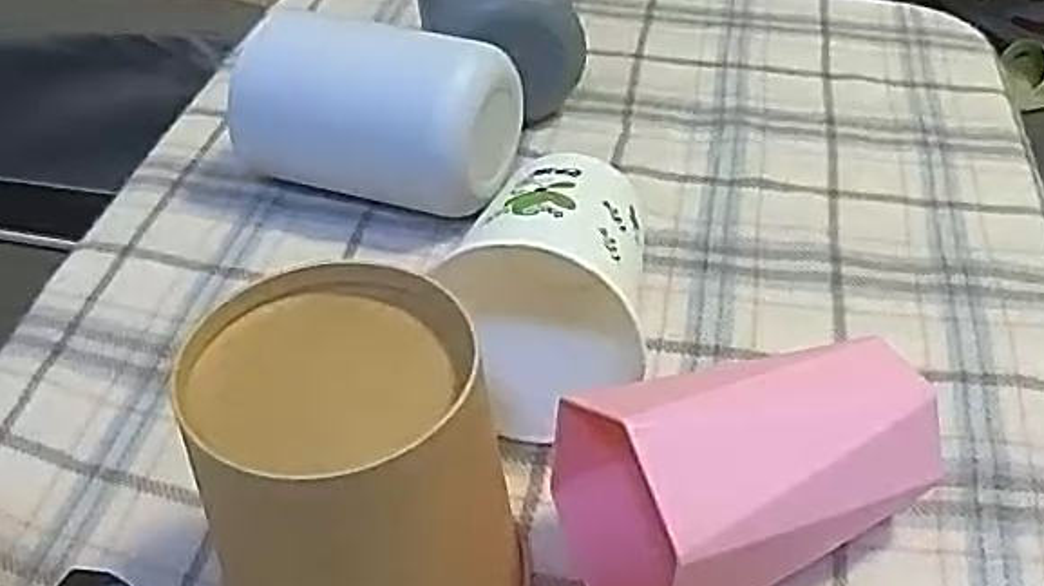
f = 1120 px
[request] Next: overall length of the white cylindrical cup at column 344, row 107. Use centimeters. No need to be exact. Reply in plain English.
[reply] About 12 cm, I think.
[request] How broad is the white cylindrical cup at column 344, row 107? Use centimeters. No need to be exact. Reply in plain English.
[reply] About 7 cm across.
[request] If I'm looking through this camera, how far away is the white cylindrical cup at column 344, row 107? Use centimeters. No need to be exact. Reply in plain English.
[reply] Looks like 41 cm.
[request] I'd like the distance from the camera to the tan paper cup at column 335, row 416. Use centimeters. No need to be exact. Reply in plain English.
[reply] About 25 cm from the camera.
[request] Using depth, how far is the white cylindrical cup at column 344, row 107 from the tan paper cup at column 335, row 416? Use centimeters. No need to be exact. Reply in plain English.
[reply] About 19 cm, straight-line.
